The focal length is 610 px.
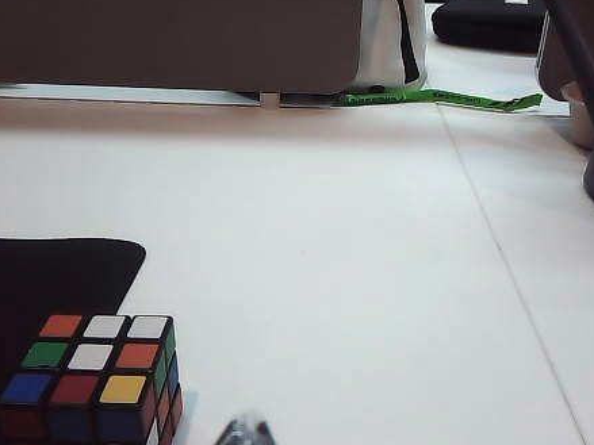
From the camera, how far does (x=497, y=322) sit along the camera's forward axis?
37.8 cm

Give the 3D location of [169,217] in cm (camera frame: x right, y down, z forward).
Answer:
(-10.0, -0.4, 48.6)

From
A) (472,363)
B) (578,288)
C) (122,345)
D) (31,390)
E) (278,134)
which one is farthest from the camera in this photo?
(278,134)

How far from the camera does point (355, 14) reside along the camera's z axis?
0.650 m

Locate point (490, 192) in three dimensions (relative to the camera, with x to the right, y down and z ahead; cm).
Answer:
(16.8, -2.6, 53.2)

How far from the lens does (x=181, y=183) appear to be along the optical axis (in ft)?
1.770

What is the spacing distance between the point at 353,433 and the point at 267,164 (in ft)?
1.048

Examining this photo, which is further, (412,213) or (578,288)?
(412,213)

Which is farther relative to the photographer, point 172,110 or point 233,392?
point 172,110

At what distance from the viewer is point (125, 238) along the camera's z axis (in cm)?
45.6

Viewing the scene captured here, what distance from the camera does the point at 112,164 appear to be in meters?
0.572

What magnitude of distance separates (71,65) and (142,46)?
90 mm

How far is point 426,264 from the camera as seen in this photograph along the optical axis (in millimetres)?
433

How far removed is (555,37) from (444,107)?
0.141 meters

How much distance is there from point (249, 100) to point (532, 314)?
452 millimetres

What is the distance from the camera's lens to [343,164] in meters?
0.579

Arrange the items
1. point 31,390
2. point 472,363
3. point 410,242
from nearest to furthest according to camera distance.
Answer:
point 31,390, point 472,363, point 410,242

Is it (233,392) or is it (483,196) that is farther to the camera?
(483,196)

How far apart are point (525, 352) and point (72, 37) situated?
577mm

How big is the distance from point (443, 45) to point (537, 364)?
766 millimetres

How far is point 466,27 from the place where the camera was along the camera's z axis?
3.234 ft

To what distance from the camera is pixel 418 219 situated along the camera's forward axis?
0.487 meters

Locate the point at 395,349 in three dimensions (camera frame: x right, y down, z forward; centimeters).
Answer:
(5.6, 7.2, 35.6)
